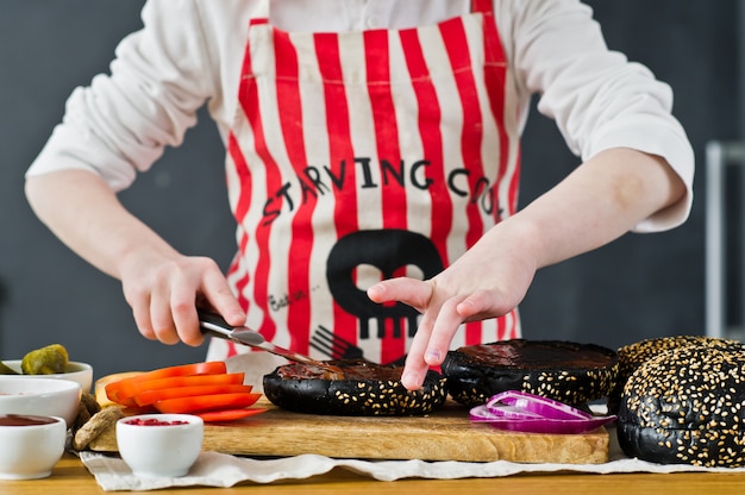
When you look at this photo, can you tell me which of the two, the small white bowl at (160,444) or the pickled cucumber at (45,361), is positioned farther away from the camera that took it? the pickled cucumber
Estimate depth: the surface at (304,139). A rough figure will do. 131 centimeters
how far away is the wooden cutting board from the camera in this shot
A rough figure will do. 94 centimeters
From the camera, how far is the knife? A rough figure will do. 102 centimeters
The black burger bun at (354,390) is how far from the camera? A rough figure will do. 98 centimeters
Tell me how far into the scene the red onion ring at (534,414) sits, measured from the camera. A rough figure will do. 94 centimeters
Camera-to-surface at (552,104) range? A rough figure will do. 128 centimeters
